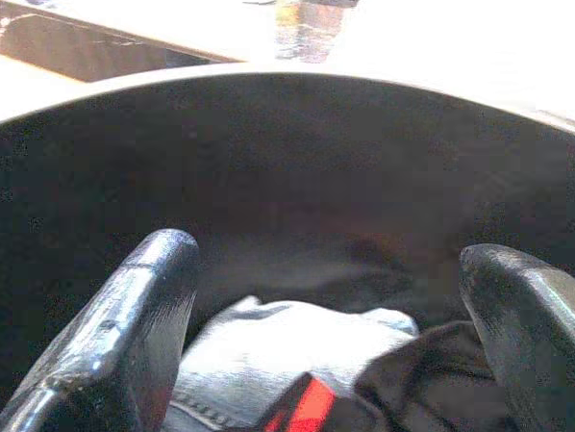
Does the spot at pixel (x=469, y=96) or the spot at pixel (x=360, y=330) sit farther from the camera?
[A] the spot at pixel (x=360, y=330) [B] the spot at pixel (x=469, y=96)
A
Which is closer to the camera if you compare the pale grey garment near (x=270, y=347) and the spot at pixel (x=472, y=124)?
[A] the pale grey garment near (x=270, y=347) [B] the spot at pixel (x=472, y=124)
B
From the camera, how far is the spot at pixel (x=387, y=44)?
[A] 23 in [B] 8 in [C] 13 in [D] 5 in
B
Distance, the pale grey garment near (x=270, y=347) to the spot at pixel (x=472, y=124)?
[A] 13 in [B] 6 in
B
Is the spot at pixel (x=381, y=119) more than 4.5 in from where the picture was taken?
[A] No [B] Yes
B
